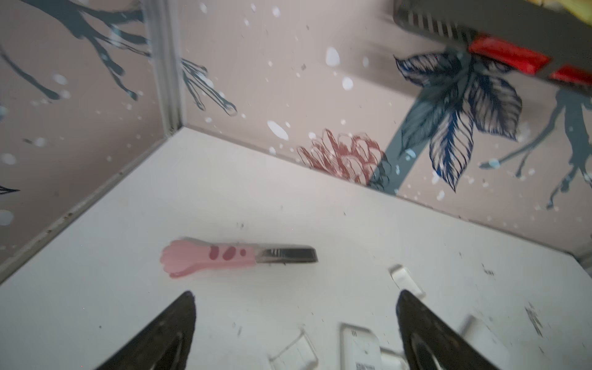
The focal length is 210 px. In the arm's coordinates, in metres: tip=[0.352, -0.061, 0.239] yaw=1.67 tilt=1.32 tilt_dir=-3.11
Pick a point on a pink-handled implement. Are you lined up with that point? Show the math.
Pink-handled implement: at (208, 257)
Spot straight below the gripper: below the picture
Gap right in the picture ≈ -0.071 m
Gap up in the picture ≈ 0.119 m
Picture right, in the arm's axes = (cos(yaw), sin(yaw)) = (cos(1.67), sin(1.67)) = (-0.099, 0.995)
Picture up, in the arm's axes = (-sin(yaw), cos(yaw)) = (-0.995, -0.099)
Move = gap right × picture right + gap up × picture up = -0.071 × (-0.099, 0.995) + 0.119 × (-0.995, -0.099) = (-0.111, -0.082) m
Goal = tip + move = (0.352, -0.061) + (-0.111, -0.082) = (0.241, -0.143) m
Distance to move = √((-0.111)² + (-0.082)²) = 0.138 m
Lined up (within 0.02 m)? 0.138 ≥ 0.02, so no
